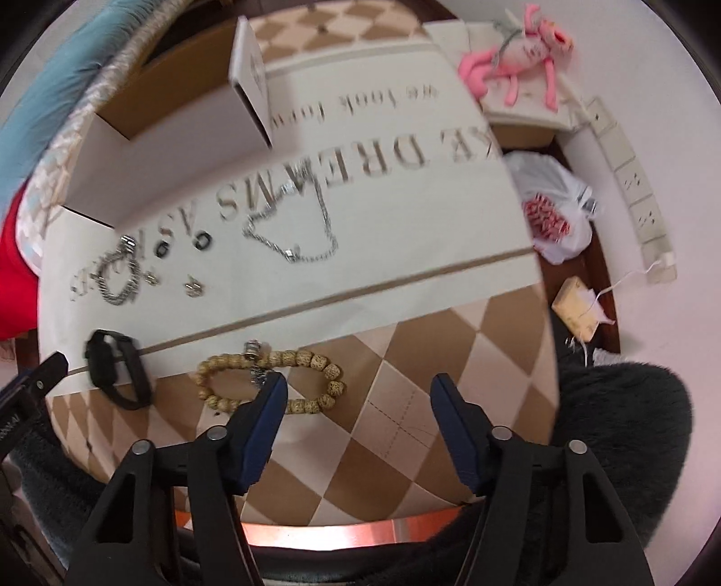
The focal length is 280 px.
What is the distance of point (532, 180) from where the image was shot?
490mm

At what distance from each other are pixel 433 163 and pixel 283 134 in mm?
115

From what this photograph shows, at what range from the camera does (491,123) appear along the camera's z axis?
0.462m

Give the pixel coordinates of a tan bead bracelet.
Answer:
[289, 358]

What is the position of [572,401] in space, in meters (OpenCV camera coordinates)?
(0.173, 0.077, 0.165)

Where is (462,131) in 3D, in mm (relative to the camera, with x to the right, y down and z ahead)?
(80, -135, 173)

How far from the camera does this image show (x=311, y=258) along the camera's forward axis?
0.557ft

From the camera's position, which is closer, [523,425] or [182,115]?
[182,115]

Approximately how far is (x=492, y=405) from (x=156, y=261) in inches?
10.52

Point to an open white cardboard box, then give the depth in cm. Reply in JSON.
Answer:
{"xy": [149, 135], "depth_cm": 11.6}

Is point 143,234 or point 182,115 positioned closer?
point 182,115

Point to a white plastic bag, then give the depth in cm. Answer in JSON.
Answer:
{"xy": [554, 212], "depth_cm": 42.9}

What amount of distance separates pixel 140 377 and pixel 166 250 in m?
0.100

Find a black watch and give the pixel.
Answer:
[115, 370]

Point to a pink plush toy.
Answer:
[518, 54]

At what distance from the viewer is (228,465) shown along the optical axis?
0.212 feet

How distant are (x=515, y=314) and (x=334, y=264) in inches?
4.77

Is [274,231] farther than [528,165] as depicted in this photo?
No

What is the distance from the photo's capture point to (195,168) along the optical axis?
6.76 inches

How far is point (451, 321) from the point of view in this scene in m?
0.162

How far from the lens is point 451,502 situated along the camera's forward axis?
151 millimetres

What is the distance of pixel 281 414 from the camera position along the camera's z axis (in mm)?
103

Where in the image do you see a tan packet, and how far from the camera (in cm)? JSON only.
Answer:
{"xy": [577, 307], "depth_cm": 49.9}
